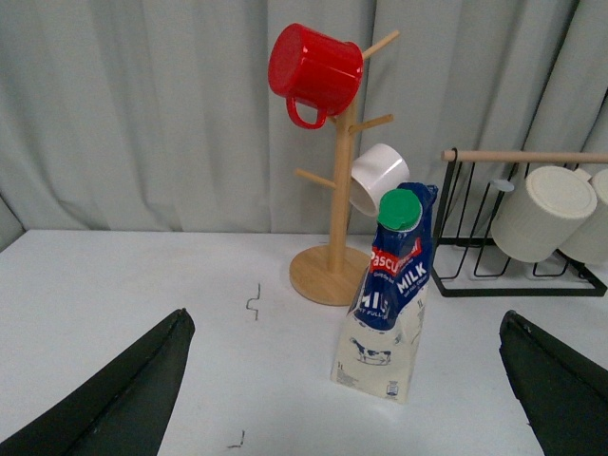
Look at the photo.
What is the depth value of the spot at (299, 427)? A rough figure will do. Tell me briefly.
Roughly 0.34m.
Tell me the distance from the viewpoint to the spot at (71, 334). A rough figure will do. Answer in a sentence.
The spot at (71, 334) sits about 0.43m away.
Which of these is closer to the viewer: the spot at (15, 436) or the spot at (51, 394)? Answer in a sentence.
The closer one is the spot at (15, 436).
